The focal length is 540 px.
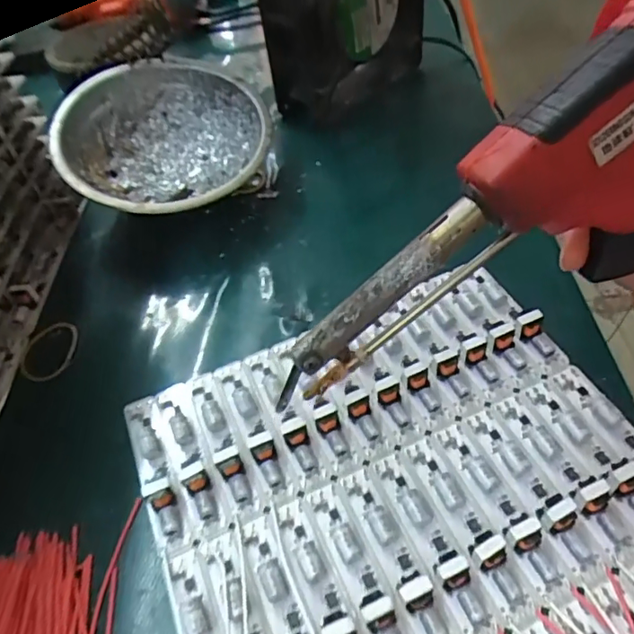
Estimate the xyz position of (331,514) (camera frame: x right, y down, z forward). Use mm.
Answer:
(6, 79, 215)

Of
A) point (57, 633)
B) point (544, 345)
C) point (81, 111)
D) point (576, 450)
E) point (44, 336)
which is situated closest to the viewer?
point (57, 633)

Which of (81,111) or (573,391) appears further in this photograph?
(81,111)

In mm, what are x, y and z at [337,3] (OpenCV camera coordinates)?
(14, -223, 383)

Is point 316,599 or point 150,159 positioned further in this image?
point 150,159

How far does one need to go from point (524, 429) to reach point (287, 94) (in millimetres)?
299

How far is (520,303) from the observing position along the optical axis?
0.267 meters

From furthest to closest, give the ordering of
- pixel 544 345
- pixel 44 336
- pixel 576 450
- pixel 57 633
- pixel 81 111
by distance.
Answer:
pixel 81 111 > pixel 44 336 > pixel 544 345 > pixel 576 450 > pixel 57 633

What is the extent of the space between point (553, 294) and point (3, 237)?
303 mm

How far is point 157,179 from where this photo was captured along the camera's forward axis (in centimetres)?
34.6

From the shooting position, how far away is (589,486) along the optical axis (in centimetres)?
19.8

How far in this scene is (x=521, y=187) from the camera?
170 millimetres

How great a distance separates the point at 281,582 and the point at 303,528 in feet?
0.076

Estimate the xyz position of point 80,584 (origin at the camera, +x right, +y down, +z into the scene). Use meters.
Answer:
(-0.091, 0.103, 0.208)

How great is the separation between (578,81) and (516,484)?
5.80 inches

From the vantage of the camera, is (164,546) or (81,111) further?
(81,111)

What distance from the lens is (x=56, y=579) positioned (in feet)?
0.675

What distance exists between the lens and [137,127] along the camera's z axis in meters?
0.374

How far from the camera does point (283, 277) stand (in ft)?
0.994

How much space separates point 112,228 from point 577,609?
12.34 inches

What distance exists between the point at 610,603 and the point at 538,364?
9.8 centimetres

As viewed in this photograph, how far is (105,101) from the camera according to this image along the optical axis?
0.365m

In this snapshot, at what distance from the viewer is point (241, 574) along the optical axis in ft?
0.669
